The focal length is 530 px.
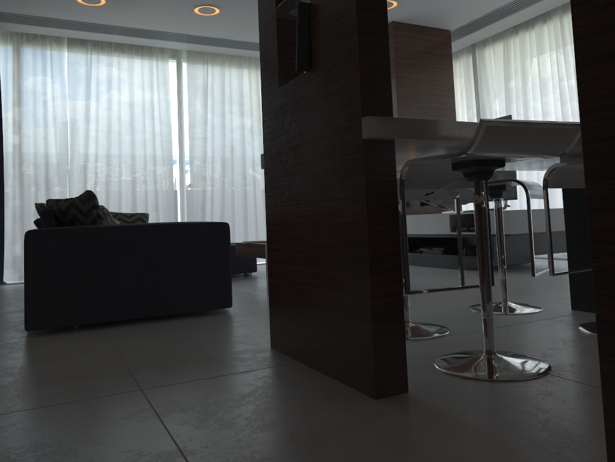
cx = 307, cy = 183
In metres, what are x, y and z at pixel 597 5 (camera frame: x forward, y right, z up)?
(0.84, 0.46, 0.28)

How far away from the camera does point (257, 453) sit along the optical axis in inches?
43.8

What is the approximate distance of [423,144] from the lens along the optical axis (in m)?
1.61

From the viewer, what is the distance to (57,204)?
2.87 m

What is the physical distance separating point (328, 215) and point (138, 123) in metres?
4.92

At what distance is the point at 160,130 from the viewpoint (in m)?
6.11

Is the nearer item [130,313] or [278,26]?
[278,26]

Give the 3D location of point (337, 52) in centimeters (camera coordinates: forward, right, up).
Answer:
(158, 9, 39)

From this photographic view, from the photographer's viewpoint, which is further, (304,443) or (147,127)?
(147,127)

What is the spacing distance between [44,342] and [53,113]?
153 inches

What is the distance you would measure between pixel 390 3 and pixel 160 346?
13.3 feet

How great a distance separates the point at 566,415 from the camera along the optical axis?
1.25m

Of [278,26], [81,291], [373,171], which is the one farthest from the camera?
[81,291]

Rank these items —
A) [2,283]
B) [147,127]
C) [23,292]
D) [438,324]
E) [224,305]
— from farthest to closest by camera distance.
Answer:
[147,127] > [2,283] > [23,292] > [224,305] > [438,324]

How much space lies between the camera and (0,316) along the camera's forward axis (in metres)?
3.16

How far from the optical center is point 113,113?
594cm

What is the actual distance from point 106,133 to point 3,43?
4.40ft

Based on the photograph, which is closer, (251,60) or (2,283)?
(2,283)

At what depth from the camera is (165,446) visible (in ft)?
3.84

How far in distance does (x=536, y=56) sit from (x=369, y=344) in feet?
17.4

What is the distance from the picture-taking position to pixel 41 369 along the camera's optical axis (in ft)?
6.19

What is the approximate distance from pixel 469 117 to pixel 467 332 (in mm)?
4887

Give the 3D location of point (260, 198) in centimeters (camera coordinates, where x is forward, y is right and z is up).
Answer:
(657, -58, -19)
